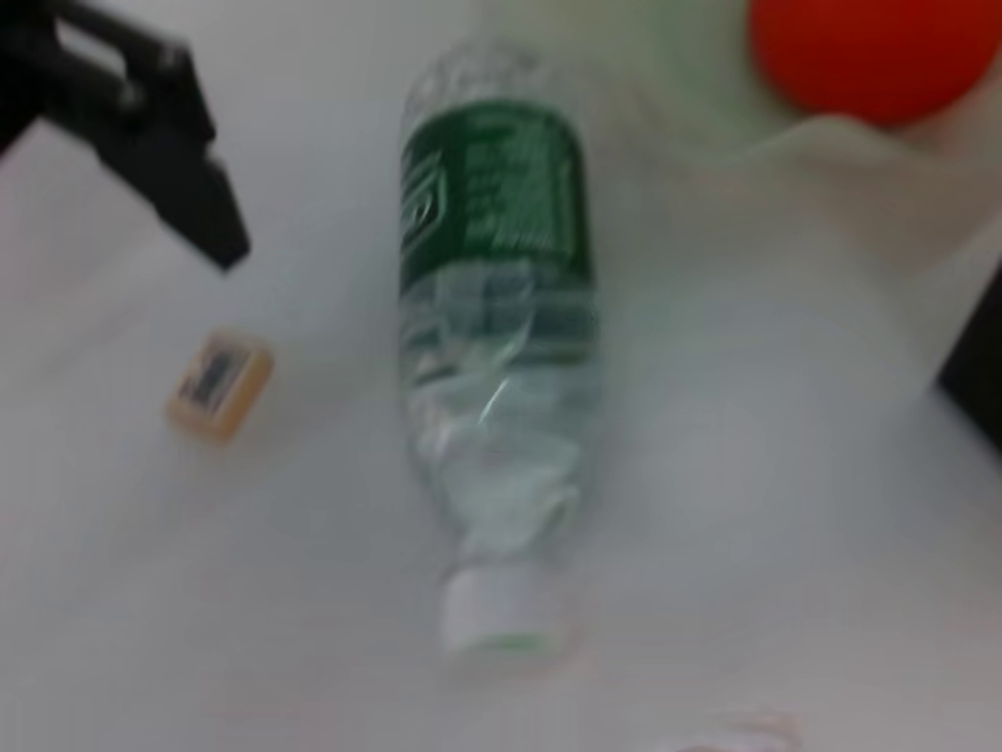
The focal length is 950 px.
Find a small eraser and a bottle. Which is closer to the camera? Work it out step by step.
Small eraser: at (216, 392), depth ≈ 31.2 cm
Bottle: at (498, 321), depth ≈ 25.7 cm
Compare the depths: 25.7 < 31.2
Closer: bottle
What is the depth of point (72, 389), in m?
0.337
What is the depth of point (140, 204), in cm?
36.8
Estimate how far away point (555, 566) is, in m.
0.281
